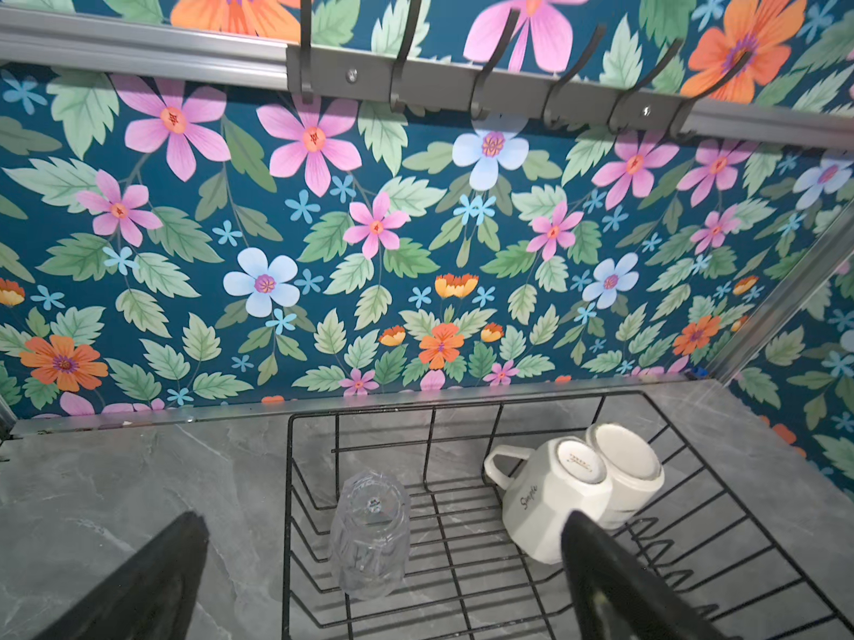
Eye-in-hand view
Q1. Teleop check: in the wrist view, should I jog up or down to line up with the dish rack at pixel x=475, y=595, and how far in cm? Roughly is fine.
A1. down 30

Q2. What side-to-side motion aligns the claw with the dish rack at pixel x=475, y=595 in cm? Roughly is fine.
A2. right 9

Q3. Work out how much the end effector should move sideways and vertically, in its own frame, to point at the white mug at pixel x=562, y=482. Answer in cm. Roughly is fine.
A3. right 16 / down 18

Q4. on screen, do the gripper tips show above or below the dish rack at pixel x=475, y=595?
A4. above

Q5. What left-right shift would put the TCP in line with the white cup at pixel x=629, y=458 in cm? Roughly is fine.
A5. right 27

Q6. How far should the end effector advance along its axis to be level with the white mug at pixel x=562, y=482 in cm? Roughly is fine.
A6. 17

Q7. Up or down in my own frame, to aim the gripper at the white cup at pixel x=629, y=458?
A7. down

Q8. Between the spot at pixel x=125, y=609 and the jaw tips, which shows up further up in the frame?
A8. the jaw tips

